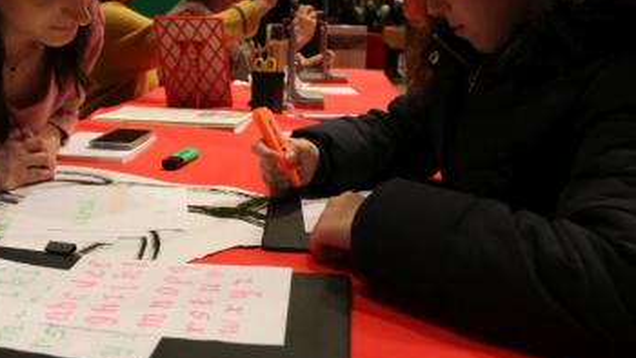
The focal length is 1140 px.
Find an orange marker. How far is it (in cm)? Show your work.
Position in the image: (275, 142)
Endpoints: (257, 108), (298, 186)
Apparent span = sqrt((298 - 257)^2 + (186 - 108)^2) = 88 px
True span: about 10.4 cm
Depth = focal length * true span / apparent span = 1140 * 10.4 / 88 = 134.7 cm
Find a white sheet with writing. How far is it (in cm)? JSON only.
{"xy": [108, 306], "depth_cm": 97.6}
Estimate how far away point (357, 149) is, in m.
1.36
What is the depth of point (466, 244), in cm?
98.2
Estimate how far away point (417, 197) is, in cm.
103.5
